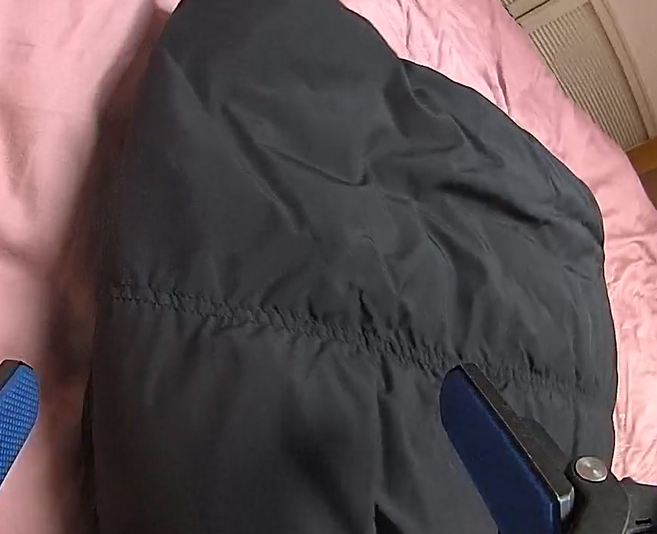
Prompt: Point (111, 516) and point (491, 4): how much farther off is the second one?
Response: 71.8 centimeters

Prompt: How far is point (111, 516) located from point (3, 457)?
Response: 5.7 centimeters

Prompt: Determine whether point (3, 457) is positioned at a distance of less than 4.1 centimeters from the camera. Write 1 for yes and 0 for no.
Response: 0

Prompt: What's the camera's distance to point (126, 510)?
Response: 12.0 centimeters

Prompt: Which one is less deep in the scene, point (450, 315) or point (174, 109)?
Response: point (174, 109)

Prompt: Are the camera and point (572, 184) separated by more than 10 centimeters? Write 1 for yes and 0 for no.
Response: 1

